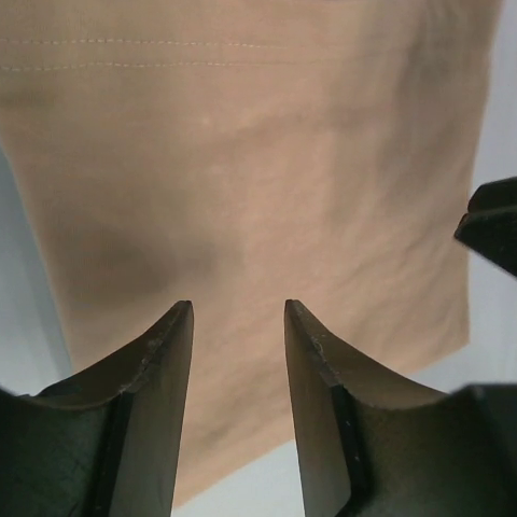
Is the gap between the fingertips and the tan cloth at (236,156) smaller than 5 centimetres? No.
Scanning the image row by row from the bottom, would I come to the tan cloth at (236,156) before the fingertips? No.
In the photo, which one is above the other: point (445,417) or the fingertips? The fingertips.
